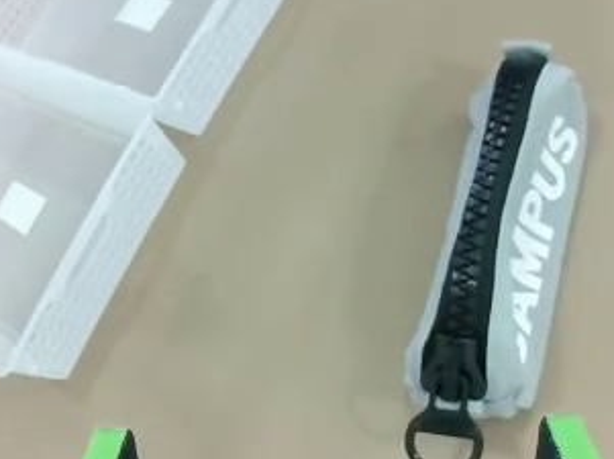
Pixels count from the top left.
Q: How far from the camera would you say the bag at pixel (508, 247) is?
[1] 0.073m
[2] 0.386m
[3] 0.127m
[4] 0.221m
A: [2] 0.386m
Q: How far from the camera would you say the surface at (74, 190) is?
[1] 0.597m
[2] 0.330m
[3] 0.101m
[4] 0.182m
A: [1] 0.597m
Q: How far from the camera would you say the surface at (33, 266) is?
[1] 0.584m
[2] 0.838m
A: [1] 0.584m
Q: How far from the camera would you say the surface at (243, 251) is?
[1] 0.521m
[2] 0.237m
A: [1] 0.521m
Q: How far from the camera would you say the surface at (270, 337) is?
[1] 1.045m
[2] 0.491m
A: [2] 0.491m
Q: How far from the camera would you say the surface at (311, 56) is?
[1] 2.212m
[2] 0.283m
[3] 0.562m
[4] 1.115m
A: [3] 0.562m
